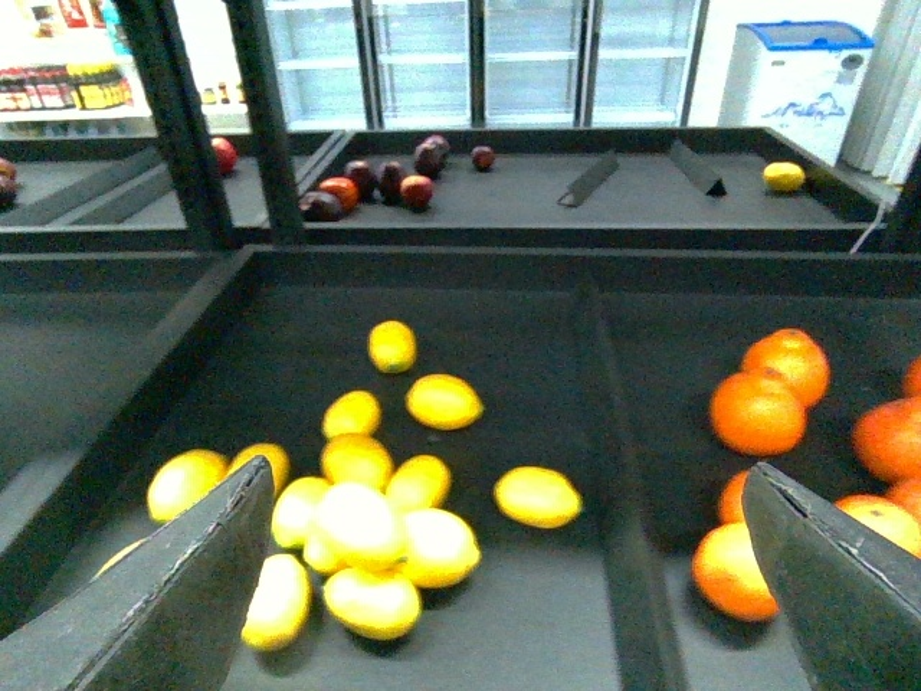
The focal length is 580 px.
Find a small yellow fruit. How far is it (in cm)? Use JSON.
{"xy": [442, 402], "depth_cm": 68.1}
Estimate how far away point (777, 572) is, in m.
0.091
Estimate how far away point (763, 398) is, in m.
0.608
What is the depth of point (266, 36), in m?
0.880
